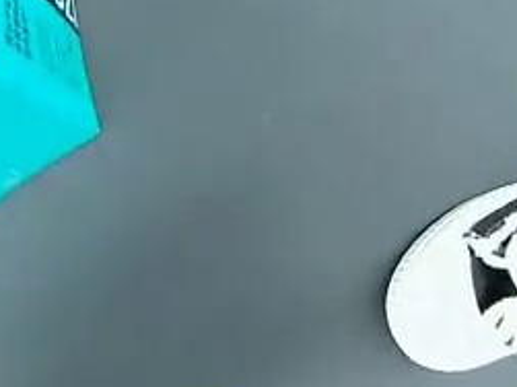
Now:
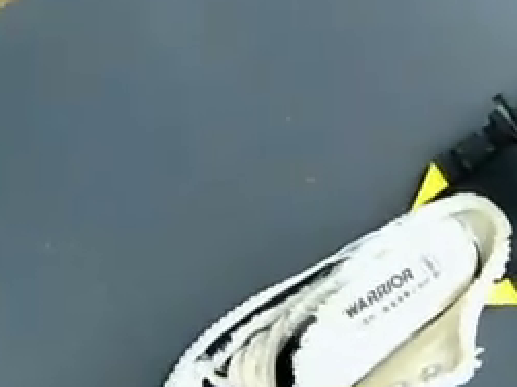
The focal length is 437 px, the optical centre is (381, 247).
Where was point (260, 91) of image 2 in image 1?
[493, 12]
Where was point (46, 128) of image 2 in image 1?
out of view
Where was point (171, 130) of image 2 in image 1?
[408, 27]
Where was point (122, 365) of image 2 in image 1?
[340, 253]
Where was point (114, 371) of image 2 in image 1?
[328, 259]
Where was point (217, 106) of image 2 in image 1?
[453, 14]
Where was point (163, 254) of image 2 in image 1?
[399, 146]
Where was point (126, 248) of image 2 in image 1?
[357, 133]
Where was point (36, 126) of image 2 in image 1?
out of view
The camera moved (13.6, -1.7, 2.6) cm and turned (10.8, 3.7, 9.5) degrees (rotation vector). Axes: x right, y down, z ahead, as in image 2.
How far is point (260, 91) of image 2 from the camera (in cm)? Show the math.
Match in image 1: (493, 12)
Lens distortion: too large to triangulate
Depth by eye ≈ 31.6 cm
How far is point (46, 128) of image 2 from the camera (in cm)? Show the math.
Match in image 1: out of view, so can't triangulate
Depth by eye ≈ 26.9 cm
